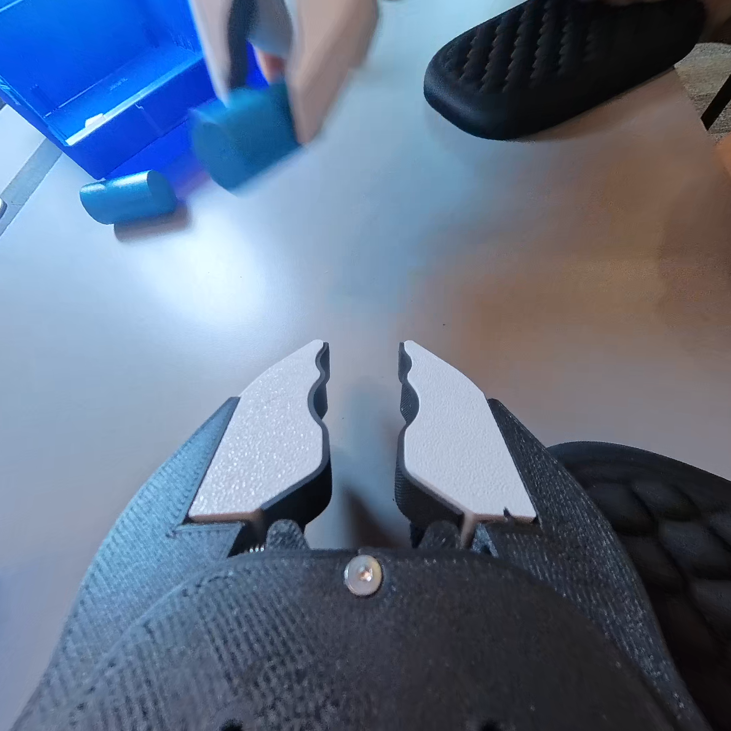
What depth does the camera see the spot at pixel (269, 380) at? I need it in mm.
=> 101 mm
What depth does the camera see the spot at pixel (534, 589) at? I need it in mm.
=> 48 mm
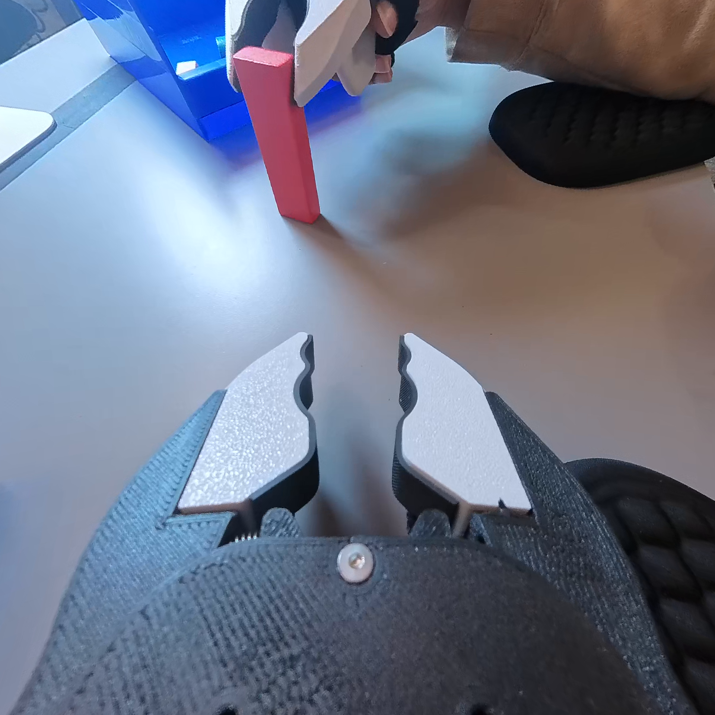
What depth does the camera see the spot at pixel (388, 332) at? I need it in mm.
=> 181 mm
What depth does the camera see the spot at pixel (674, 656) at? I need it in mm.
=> 98 mm
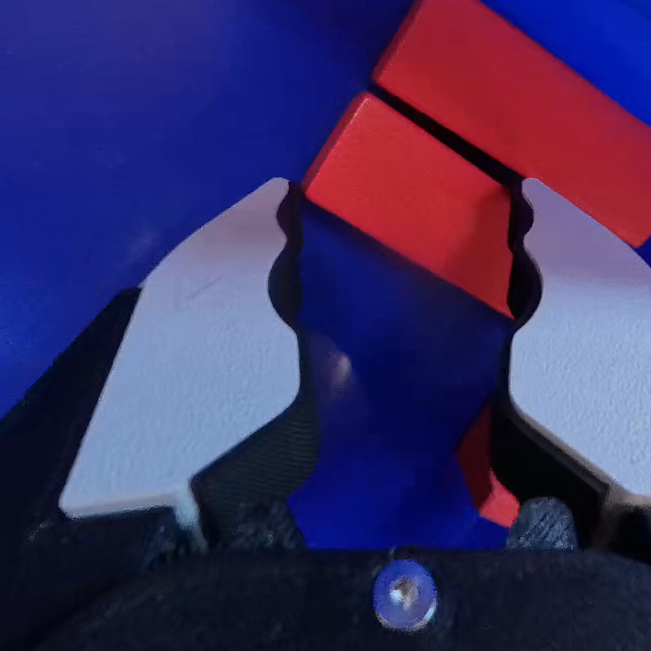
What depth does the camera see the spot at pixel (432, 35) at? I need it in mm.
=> 113 mm
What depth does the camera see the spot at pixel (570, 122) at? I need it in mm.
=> 123 mm
